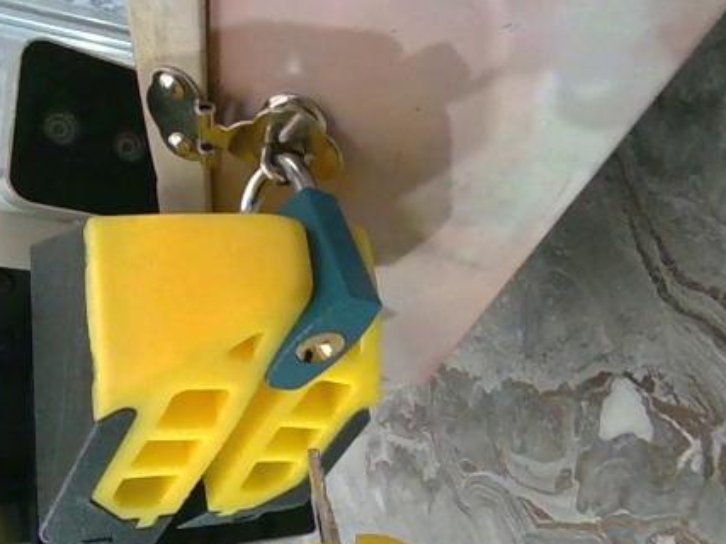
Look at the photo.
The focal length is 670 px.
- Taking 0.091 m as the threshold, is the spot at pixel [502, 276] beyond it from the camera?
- yep
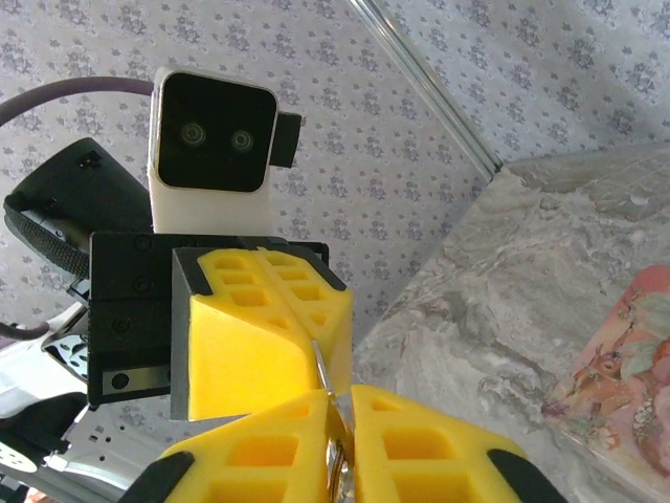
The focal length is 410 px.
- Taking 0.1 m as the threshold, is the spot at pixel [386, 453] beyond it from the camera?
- nope
